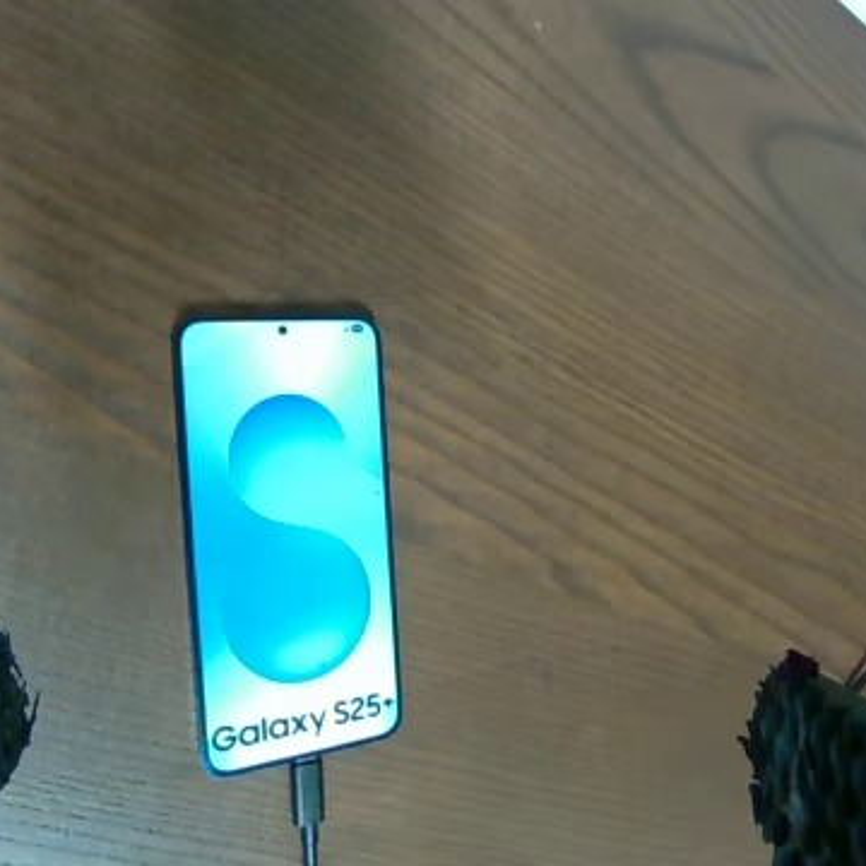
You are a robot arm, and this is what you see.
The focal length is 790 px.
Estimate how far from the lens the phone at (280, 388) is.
27.3 cm.
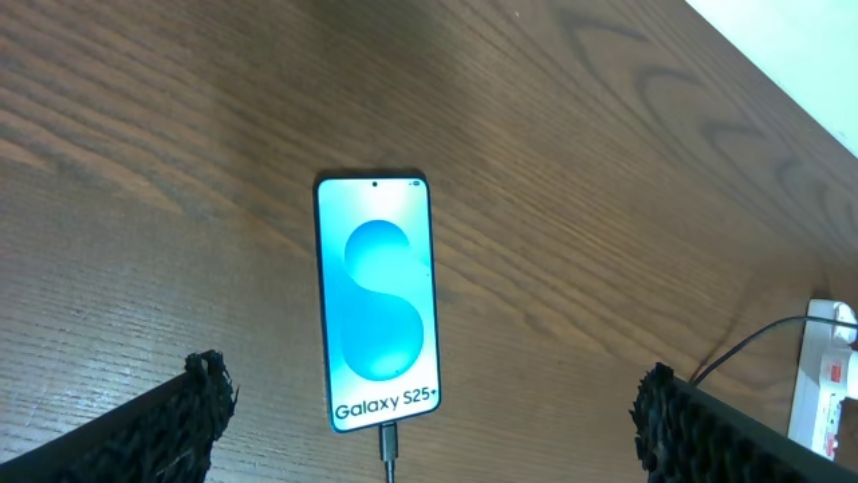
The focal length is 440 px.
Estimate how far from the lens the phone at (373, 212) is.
27.3 cm.
